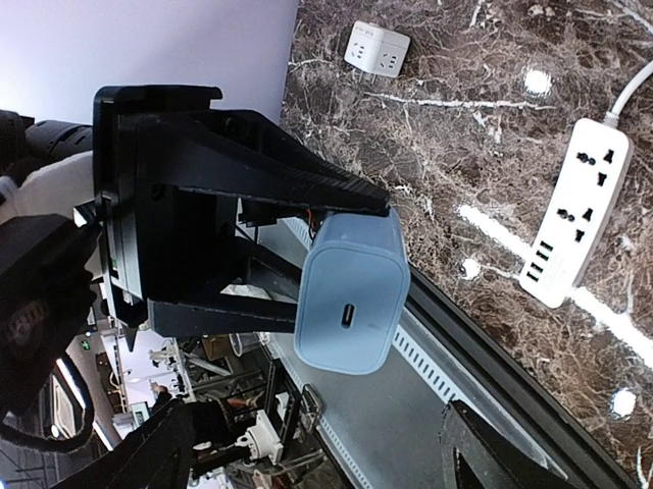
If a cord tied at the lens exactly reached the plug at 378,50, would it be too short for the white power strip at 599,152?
no
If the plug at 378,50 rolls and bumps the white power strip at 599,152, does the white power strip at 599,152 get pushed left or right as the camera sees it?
right
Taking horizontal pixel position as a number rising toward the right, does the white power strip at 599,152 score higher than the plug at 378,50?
yes
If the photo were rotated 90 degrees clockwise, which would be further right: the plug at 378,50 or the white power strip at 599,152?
the plug
